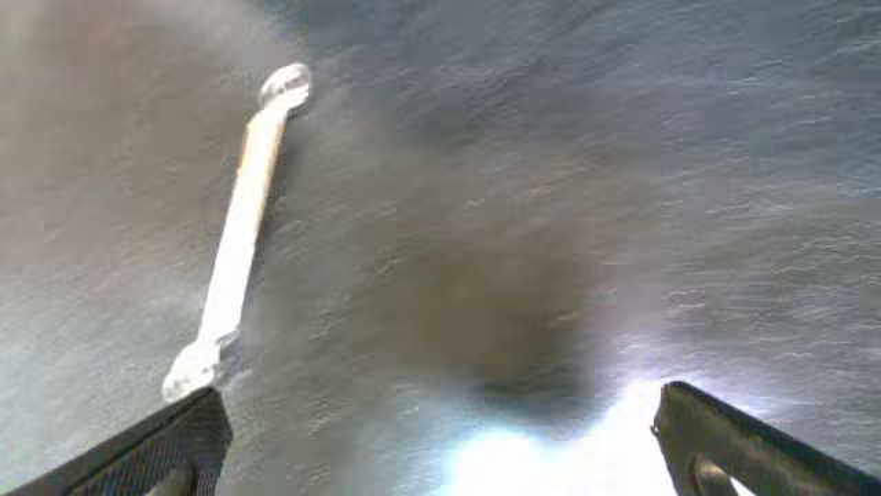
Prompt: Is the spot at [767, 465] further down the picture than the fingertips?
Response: yes

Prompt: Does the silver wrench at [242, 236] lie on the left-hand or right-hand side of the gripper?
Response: left

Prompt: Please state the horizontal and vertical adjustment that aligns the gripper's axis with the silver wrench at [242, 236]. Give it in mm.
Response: left: 122 mm / down: 36 mm

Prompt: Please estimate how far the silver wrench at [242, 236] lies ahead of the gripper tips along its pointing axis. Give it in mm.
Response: 161 mm

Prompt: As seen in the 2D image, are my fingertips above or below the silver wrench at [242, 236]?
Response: below

